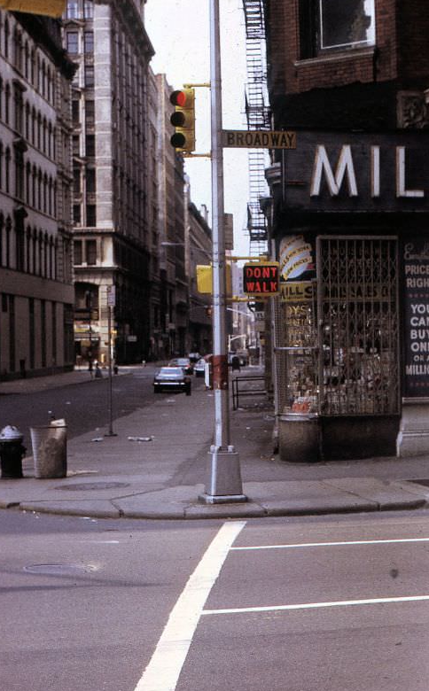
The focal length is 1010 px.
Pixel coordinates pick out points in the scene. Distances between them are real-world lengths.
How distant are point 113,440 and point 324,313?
8077 millimetres

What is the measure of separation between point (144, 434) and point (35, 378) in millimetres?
46116

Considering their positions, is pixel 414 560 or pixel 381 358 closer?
pixel 414 560

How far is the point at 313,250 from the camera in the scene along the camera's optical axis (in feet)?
57.4

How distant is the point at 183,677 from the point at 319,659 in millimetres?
881

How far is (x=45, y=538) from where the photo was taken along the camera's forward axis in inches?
443

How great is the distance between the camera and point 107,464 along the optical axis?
60.9 feet

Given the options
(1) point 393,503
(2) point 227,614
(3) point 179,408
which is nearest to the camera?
(2) point 227,614

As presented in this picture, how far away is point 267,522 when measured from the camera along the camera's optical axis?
12376 mm

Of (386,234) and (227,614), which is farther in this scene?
(386,234)

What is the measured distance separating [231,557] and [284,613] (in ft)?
7.98

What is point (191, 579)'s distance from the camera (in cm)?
882

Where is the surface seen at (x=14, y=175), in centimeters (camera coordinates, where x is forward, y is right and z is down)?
(6730, -1331, -1129)

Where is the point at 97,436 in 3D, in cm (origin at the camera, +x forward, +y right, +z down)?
(2514, -294, 227)

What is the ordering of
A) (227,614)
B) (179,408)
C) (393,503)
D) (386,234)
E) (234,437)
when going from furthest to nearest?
(179,408)
(234,437)
(386,234)
(393,503)
(227,614)

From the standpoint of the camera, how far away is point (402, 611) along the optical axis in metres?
7.35

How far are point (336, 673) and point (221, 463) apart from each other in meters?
7.76

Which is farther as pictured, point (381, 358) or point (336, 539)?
point (381, 358)

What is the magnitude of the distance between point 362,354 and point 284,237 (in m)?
2.45

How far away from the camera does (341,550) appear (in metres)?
10.0

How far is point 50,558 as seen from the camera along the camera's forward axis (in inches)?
392

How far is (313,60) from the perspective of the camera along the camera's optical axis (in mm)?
18656

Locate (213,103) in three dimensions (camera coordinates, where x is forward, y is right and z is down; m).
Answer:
(13.95, -0.02, -3.32)
